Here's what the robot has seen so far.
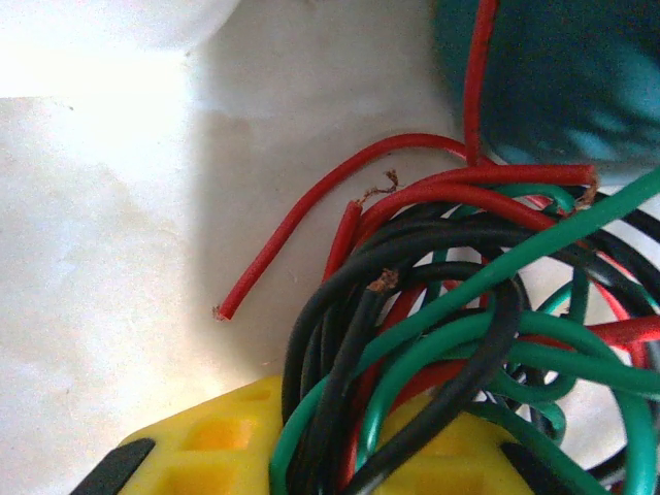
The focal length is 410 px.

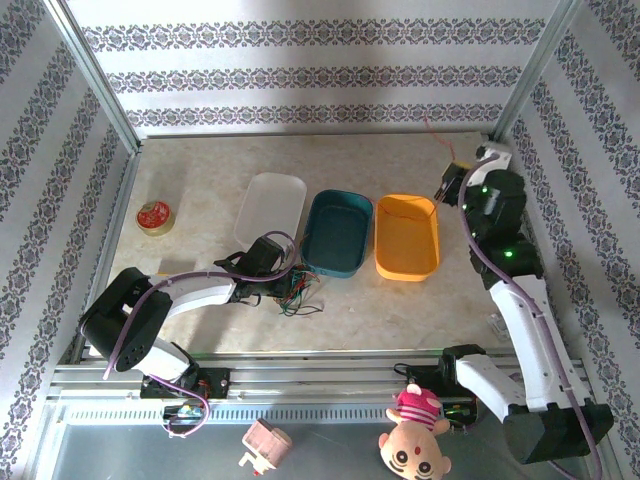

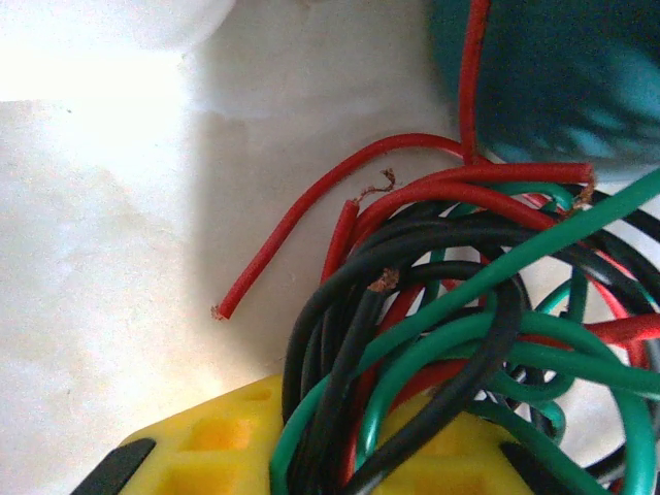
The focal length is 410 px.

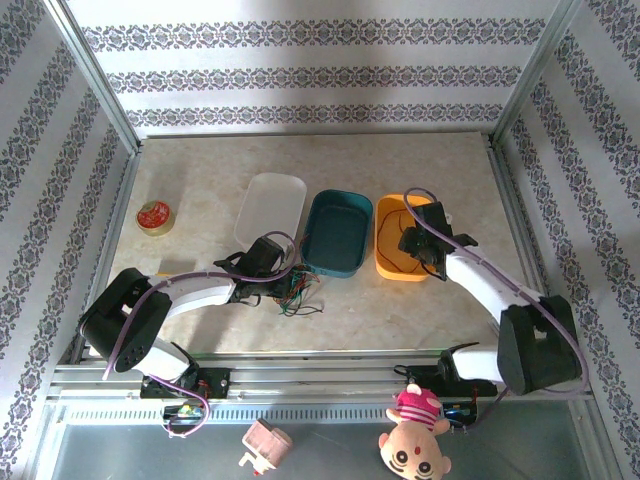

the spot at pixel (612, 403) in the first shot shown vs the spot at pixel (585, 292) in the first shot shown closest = spot at pixel (585, 292) in the first shot shown
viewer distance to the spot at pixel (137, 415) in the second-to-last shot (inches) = 3
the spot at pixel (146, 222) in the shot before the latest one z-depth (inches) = 4
